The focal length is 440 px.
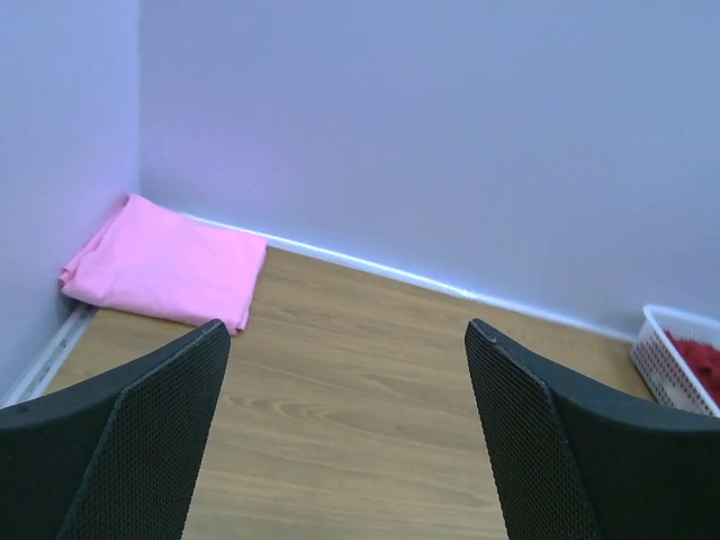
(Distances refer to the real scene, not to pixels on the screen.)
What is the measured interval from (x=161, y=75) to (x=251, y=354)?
0.421 metres

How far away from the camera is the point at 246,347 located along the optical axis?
60.3 cm

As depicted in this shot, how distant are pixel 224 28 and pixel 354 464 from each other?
0.588 meters

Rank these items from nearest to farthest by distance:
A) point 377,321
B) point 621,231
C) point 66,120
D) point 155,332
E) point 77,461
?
1. point 77,461
2. point 66,120
3. point 155,332
4. point 377,321
5. point 621,231

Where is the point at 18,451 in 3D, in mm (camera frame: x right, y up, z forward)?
(-48, -24, 60)

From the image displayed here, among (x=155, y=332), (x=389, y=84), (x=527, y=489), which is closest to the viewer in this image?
(x=527, y=489)

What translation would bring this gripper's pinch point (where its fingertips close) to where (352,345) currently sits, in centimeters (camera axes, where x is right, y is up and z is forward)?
(-0.9, -8.8, 51.7)

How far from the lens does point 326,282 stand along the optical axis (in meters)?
0.753

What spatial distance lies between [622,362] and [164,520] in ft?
3.087

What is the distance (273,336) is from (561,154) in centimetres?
52.4

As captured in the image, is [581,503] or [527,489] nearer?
[581,503]

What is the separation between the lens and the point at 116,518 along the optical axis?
3.29 inches

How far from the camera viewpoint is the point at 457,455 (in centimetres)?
58.1

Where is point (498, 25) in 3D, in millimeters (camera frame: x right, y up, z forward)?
(179, 330, 575)

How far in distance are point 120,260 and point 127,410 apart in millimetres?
599

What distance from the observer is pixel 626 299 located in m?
0.883

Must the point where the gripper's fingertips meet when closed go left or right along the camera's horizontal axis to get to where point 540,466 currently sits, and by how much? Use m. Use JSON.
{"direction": "right", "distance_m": 0.043}

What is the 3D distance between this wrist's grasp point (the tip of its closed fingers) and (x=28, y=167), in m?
0.450

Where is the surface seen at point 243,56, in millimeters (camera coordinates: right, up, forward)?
(-166, 305, 609)

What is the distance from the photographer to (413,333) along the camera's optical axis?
2.385 ft

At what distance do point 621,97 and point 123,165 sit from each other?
2.429 feet

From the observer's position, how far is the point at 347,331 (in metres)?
0.684

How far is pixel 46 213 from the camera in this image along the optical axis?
1.589 ft

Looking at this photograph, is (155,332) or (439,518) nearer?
(439,518)

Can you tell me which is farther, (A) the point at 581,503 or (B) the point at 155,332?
(B) the point at 155,332

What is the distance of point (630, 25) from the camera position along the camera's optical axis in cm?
57.0

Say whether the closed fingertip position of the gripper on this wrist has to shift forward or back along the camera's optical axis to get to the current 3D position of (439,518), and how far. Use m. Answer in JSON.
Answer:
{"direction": "forward", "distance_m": 0.360}
